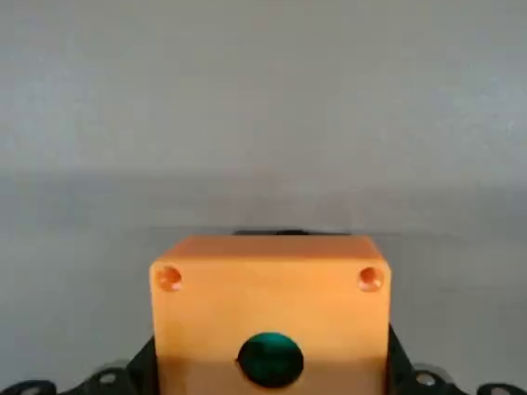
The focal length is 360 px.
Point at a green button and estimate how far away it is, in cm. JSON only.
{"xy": [270, 361], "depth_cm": 12.1}
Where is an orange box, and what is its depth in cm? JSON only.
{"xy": [270, 312], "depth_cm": 11.5}
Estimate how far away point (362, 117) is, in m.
0.19
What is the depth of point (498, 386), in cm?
9.4
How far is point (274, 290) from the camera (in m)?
0.11
